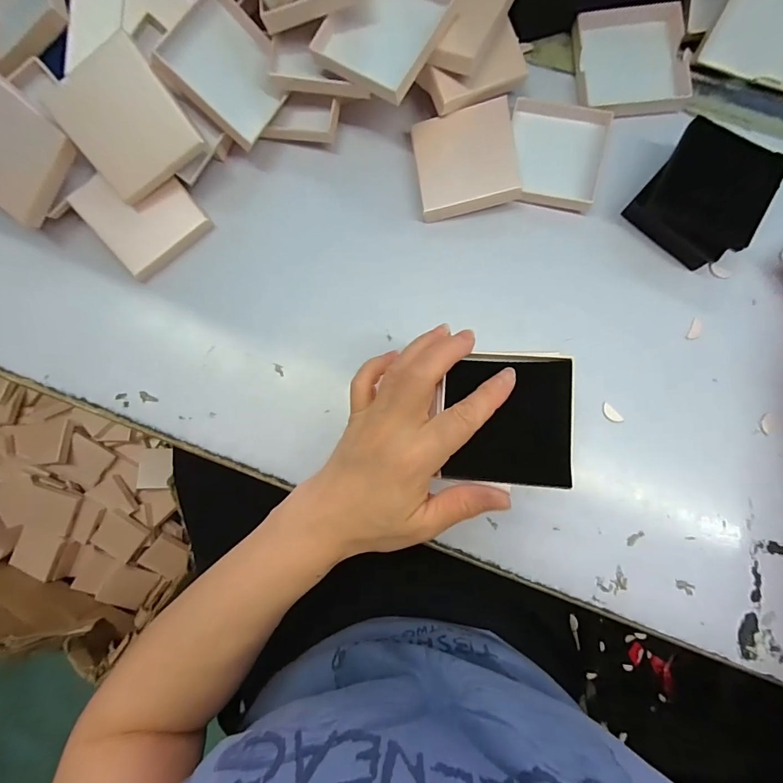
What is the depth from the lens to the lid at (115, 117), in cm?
28.4
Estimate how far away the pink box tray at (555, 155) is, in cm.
31.7
